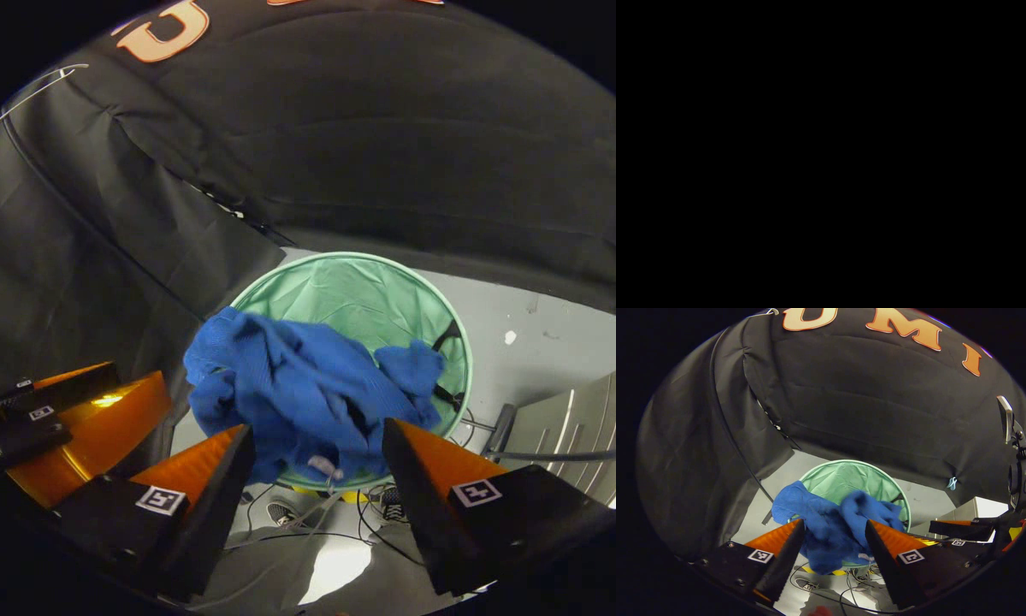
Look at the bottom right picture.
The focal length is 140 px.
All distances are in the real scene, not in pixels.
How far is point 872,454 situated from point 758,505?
2.668 feet

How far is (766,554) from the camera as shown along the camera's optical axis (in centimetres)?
6.9

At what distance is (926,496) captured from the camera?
0.744m

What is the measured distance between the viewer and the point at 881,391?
47.6cm

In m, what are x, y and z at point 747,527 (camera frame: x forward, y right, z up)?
(0.704, -0.495, -0.472)

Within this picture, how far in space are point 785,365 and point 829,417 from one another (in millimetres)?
403

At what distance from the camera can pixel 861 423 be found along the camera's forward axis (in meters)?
0.641

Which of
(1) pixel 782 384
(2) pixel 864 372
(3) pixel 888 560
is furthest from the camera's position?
(1) pixel 782 384

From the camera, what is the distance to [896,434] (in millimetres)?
609

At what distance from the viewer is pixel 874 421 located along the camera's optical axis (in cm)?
60.7

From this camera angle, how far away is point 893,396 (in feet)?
1.554

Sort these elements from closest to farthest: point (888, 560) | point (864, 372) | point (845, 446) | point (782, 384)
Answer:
1. point (888, 560)
2. point (864, 372)
3. point (782, 384)
4. point (845, 446)

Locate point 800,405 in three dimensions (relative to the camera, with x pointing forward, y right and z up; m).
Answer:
(0.668, -0.118, 0.341)

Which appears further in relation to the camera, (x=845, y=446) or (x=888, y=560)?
(x=845, y=446)

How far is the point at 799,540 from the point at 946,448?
2.780 ft

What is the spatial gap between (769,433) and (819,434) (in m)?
0.305

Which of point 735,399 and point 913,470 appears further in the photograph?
point 913,470

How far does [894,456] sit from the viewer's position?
721mm

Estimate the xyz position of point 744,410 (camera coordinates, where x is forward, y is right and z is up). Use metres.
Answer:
(0.604, -0.418, 0.309)

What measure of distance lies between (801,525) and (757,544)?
6.1 cm

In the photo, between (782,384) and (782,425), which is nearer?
(782,384)

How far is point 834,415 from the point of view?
2.157ft

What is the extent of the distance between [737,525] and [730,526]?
0.203 feet
